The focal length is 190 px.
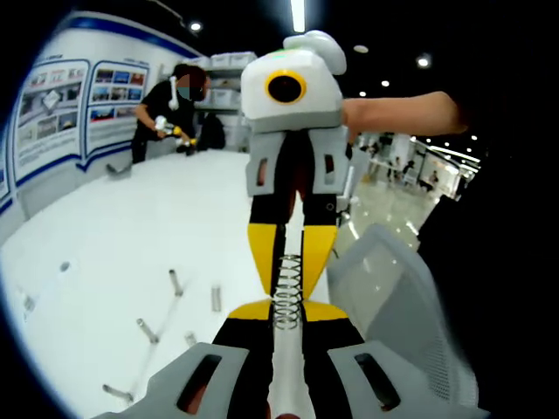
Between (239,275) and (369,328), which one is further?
(239,275)

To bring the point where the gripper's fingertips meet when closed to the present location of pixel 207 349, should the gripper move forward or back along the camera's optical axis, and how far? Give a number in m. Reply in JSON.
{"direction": "back", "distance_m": 0.065}

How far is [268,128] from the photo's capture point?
14.1cm

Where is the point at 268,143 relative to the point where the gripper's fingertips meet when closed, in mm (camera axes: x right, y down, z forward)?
(-15, -115, 28)

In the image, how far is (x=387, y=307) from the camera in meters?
0.25

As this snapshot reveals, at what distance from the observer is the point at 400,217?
9.740ft

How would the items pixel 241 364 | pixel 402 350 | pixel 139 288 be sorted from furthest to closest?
pixel 139 288 > pixel 402 350 > pixel 241 364

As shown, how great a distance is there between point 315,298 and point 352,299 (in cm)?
7.7

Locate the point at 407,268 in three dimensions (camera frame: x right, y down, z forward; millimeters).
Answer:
(203, 89, 243)

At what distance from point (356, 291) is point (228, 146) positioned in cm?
236.6

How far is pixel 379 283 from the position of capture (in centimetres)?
29.5

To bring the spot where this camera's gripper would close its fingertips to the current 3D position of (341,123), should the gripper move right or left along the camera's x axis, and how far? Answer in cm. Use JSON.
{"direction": "right", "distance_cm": 4.3}

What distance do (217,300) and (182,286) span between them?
0.08 metres

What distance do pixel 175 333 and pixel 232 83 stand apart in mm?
3991

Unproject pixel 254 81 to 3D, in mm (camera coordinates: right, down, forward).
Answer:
(-19, -88, 100)

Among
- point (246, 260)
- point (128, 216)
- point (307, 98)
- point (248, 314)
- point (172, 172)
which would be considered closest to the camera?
point (248, 314)

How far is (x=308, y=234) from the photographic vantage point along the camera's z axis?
112 mm

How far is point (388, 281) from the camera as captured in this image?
10.88 inches

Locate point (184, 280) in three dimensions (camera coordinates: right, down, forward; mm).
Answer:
(-185, 127, 300)

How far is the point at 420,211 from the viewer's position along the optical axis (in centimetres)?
356.5

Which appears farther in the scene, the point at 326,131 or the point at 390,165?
the point at 390,165

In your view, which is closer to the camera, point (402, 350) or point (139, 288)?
point (402, 350)

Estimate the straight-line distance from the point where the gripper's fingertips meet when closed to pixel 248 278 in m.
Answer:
0.25

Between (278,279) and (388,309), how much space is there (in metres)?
0.25

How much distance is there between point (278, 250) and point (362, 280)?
0.952ft

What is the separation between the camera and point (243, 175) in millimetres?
977

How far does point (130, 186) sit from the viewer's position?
622 mm
